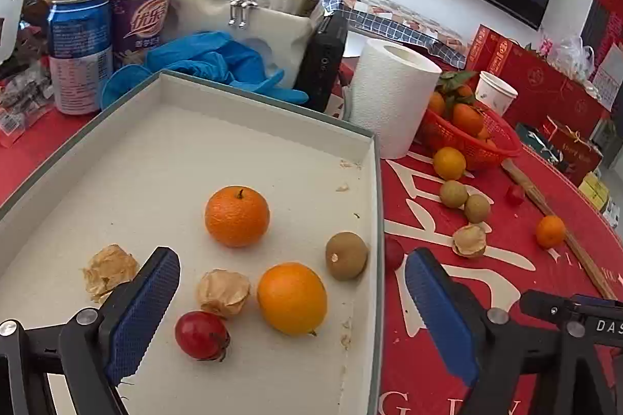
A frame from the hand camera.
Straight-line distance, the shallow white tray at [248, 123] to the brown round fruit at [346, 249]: 156 mm.
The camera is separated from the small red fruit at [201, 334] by 118 mm.
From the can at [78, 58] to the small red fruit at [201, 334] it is 235 mm.
